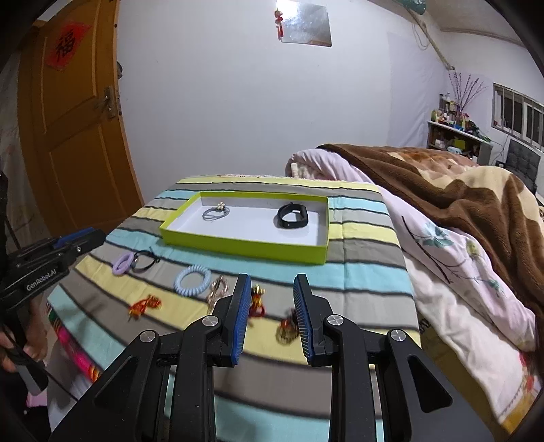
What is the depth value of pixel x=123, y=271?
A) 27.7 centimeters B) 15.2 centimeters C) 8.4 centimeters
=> A
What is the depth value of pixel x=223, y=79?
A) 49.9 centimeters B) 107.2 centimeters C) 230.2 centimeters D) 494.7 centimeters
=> B
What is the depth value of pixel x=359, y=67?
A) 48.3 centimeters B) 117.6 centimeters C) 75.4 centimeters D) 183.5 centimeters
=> B
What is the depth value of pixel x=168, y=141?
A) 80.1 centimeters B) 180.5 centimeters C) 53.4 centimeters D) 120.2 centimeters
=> D
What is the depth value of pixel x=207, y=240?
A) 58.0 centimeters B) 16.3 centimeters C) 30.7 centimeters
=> C
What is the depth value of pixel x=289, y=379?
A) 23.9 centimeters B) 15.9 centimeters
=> B
